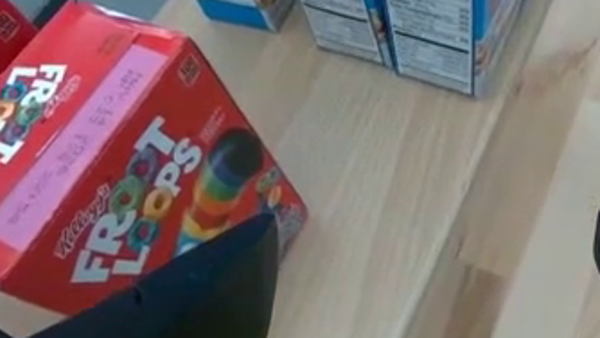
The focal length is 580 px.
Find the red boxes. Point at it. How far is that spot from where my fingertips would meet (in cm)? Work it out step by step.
Where the fingertips would meet: at (435, 238), depth ~ 11.0 cm
Red boxes: at (70, 168), depth ~ 13.3 cm
Ahead = object depth - fingertip depth = 13.3 - 11.0 = 2.3 cm
Right of the fingertips ~ -8.2 cm
Down from the fingertips ~ -1.2 cm
Straight-line distance = sqrt(ahead**2 + right**2 + down**2) = sqrt(2.3**2 + (-8.2)**2 + (-1.2)**2) = 8.6 cm
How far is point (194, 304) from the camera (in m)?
0.07
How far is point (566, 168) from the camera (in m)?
0.41
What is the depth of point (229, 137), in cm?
18.1
